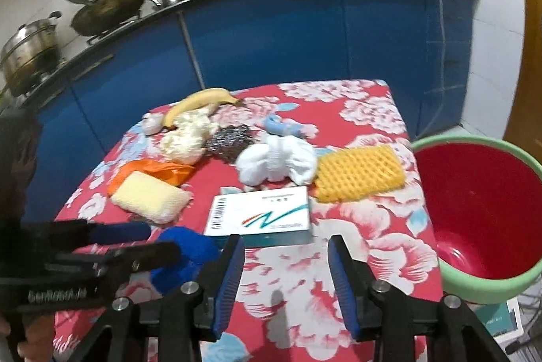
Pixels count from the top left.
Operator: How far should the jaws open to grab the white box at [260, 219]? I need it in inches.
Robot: ~2.0 inches.
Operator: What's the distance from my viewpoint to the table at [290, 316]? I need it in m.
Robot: ~0.153 metres.
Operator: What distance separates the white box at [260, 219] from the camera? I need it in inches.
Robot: ~7.8 inches.
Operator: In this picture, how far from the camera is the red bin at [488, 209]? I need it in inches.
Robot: ~12.0 inches.
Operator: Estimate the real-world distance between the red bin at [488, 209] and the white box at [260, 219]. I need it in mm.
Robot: ~374 millimetres.
